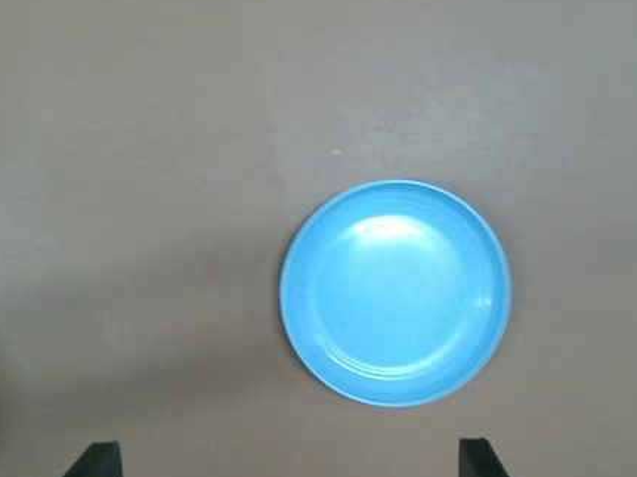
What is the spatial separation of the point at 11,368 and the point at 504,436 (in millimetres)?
454

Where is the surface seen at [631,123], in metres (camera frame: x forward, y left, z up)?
(0.505, -0.281, 0.103)

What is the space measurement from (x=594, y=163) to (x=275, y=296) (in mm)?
310

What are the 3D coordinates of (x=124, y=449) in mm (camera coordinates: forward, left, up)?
(522, 177, -193)

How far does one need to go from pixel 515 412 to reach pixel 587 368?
7.8cm

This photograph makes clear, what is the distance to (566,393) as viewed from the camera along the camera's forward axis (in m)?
0.520

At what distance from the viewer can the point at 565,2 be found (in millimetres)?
497

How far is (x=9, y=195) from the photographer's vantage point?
506 mm

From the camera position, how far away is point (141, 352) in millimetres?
516

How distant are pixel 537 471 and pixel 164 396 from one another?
0.351 metres

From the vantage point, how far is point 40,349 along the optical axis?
51.6 centimetres

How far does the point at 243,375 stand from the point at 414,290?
0.566ft

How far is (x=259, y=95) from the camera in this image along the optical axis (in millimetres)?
502

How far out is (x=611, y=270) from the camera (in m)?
0.513

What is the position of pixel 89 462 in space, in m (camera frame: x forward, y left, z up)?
(0.135, 0.054, -0.053)

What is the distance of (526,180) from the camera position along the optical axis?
0.508 meters

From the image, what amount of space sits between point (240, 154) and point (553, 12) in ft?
0.994

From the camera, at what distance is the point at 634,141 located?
1.659ft
